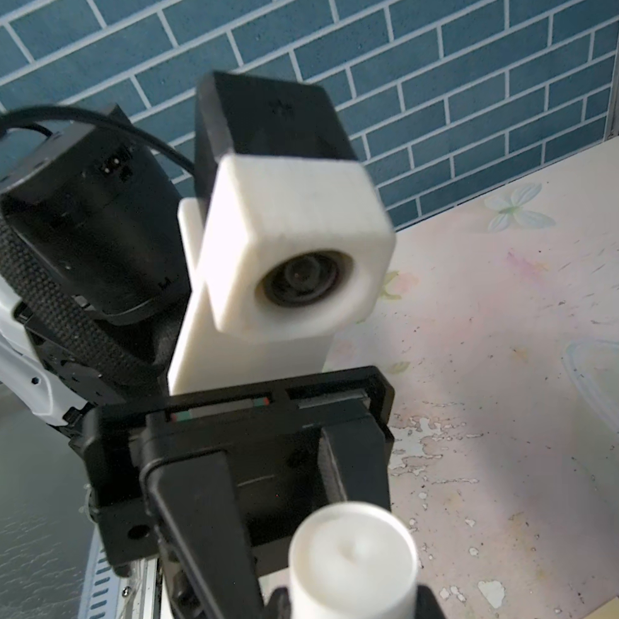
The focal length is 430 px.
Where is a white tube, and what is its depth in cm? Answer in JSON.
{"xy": [354, 559], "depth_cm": 7.2}
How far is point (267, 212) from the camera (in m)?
0.07
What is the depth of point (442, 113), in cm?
62.3
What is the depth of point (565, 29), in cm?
58.8
